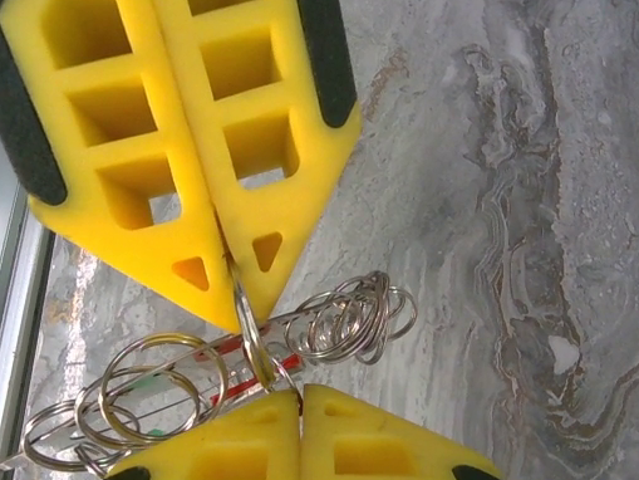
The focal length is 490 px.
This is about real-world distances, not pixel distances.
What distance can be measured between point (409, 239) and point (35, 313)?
217 millimetres

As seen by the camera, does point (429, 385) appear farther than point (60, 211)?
Yes

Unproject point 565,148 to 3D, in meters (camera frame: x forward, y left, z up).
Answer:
(0.343, -0.169, 0.063)

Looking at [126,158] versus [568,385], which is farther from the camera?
[568,385]

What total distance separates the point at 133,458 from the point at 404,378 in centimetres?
22.1

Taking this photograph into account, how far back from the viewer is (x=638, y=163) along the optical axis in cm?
34.7

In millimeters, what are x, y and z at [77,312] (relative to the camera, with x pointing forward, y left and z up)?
(259, 131, -39)

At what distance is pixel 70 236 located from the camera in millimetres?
72

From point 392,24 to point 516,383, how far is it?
26.1 cm

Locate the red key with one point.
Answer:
(242,387)

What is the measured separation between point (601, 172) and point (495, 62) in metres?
0.11

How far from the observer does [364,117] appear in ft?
1.08

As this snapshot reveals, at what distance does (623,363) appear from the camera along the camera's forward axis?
11.49 inches

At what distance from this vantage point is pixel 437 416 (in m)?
0.27

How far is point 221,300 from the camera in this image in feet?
0.26

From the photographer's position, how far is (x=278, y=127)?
0.08 m

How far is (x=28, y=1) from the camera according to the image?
6.3 cm

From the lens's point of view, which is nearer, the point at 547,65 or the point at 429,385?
the point at 429,385
